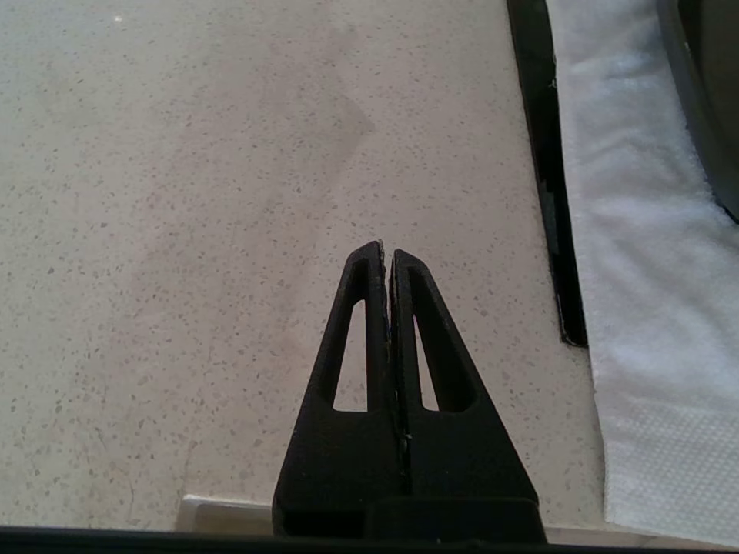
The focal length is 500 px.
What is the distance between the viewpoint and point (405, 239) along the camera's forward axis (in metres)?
0.283

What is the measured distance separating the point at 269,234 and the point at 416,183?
0.090 m

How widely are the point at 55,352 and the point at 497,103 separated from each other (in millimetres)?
293

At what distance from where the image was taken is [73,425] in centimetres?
22.5

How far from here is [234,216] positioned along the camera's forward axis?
273 mm

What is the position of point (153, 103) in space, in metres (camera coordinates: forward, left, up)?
(0.295, 0.131, 0.106)

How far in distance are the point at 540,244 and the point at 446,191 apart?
0.061m

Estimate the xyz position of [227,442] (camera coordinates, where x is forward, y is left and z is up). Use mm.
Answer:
(230, 67, -78)

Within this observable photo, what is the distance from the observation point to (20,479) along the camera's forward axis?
0.701 ft

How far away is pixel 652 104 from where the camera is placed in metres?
0.324

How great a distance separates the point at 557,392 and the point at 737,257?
134 mm

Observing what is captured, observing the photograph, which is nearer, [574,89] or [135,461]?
[135,461]

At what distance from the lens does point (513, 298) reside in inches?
10.88

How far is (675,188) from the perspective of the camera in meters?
0.304

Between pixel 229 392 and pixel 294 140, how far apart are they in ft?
0.494

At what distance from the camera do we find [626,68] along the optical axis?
0.331m

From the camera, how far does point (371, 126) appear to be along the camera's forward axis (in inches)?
11.99

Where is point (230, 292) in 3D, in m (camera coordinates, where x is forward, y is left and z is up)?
(0.257, 0.073, -0.008)

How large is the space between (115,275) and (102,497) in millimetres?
109
